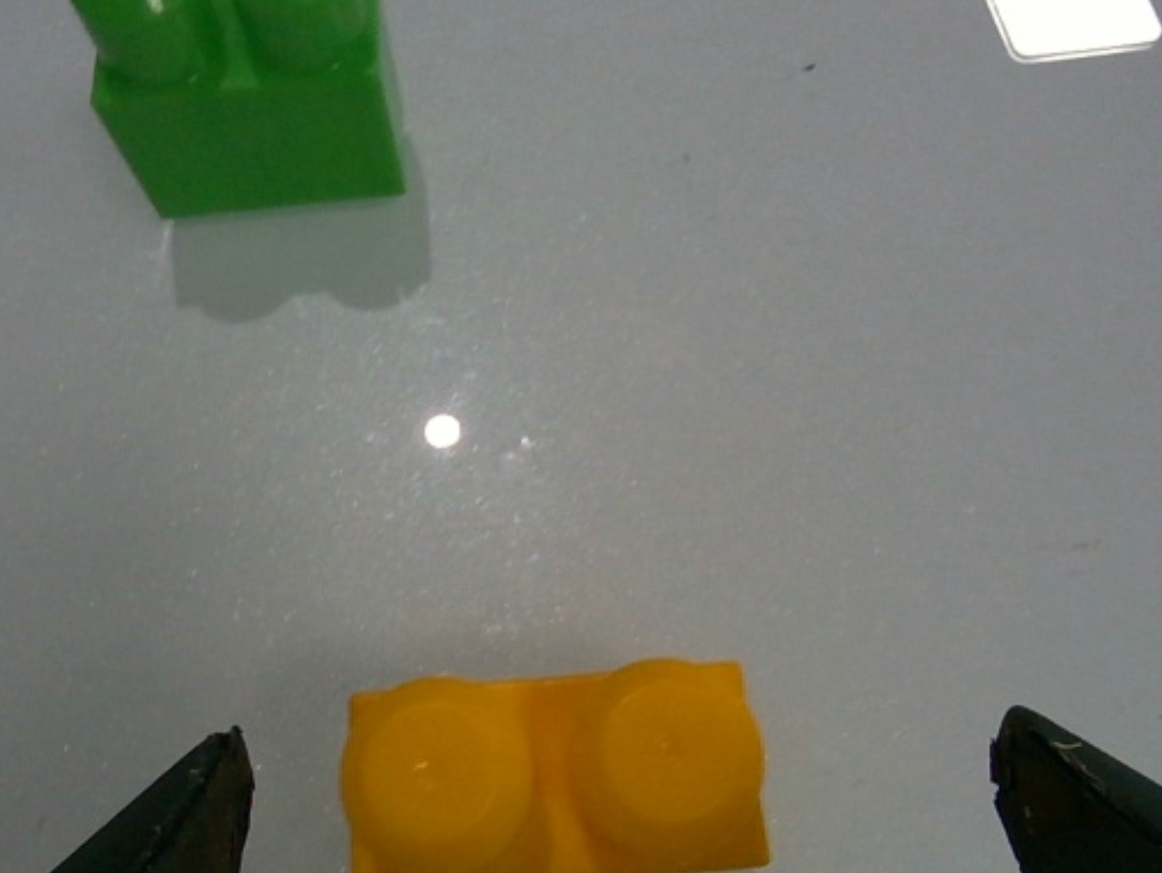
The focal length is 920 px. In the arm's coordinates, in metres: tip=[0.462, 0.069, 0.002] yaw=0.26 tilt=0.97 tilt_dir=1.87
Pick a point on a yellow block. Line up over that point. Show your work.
Yellow block: pixel (559, 779)
Spot straight below the gripper: (578, 774)
Gap right in the image ≈ -0.002 m
Gap up in the image ≈ 0.001 m
Image right, in the arm's axes = (cos(yaw), sin(yaw)) = (cos(0.26), sin(0.26)) = (0.966, 0.257)
Image up, in the arm's axes = (-sin(yaw), cos(yaw)) = (-0.257, 0.966)
Move = gap right · image right + gap up · image up = -0.002 · (0.966, 0.257) + 0.001 · (-0.257, 0.966) = (-0.002, 0.000) m
Goal = tip + move = (0.462, 0.069) + (-0.002, 0.000) = (0.460, 0.069) m
Distance to move = √((-0.002)² + 0.000²) = 0.002 m
Lined up to begin with (within 0.02 m)? 0.002 < 0.02, so yes
